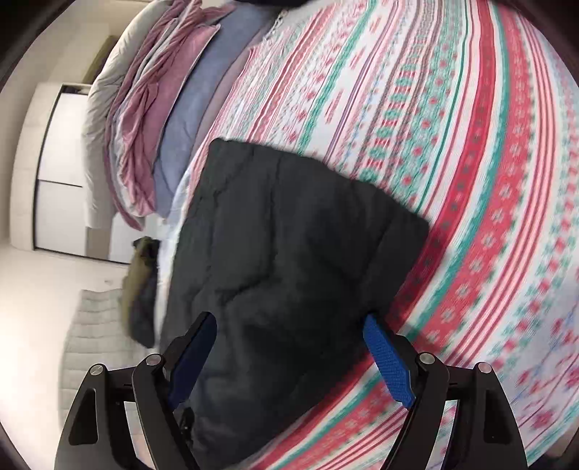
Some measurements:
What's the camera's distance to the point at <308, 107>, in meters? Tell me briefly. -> Looks like 0.205 meters.
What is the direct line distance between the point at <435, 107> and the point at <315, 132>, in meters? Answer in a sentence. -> They're about 0.114 meters apart.
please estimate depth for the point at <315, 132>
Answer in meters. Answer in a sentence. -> The point at <315, 132> sits about 0.189 meters away.
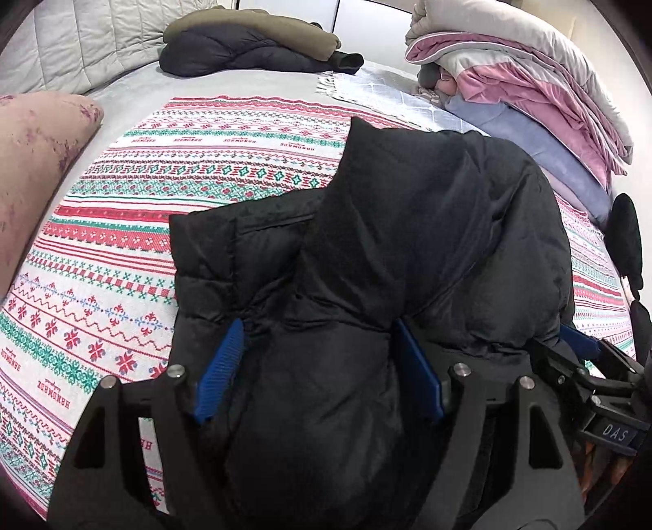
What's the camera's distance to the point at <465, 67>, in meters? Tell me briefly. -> Looks like 0.366 meters.
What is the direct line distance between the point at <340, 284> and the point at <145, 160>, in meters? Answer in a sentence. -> They're about 0.289 meters apart.
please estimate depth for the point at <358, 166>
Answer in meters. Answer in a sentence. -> The point at <358, 166> sits about 0.110 meters away.
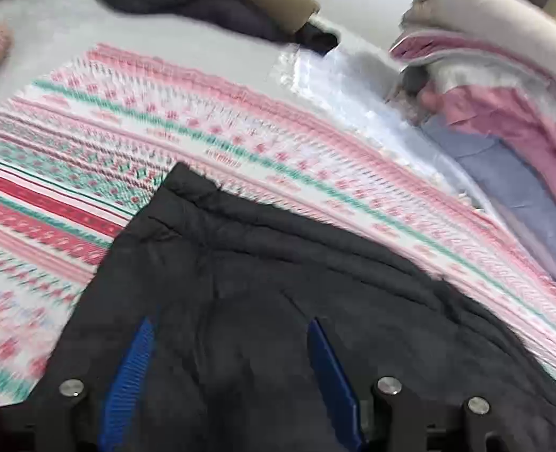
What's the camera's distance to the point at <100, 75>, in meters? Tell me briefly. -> Looks like 0.355 meters.
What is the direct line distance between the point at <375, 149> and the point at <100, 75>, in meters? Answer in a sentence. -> They're about 0.418 meters apart.
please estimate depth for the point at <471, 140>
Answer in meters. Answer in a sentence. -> The point at <471, 140> sits about 0.549 meters away.
